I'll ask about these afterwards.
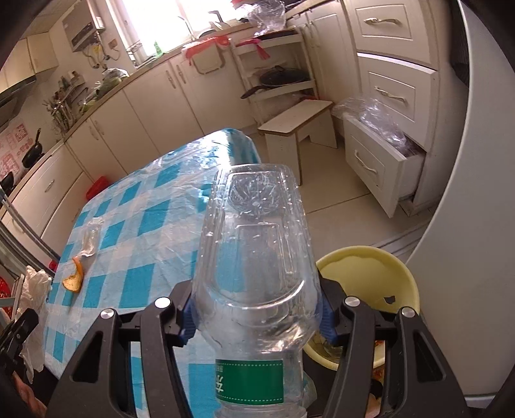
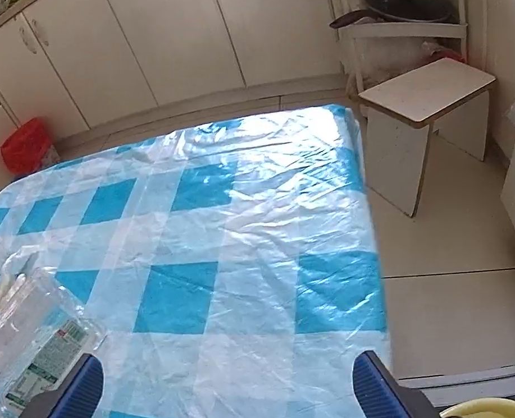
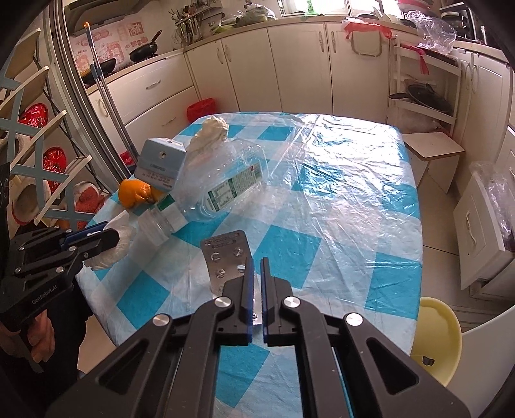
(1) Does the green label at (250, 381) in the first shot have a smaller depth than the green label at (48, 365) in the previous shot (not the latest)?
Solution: yes
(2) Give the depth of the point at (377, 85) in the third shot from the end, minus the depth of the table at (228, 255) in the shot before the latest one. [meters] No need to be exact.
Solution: 0.19
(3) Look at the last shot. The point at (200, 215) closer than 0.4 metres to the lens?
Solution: yes
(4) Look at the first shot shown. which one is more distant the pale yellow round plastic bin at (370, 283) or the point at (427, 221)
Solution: point at (427, 221)
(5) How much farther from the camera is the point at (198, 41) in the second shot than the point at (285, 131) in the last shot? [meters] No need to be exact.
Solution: 0.80
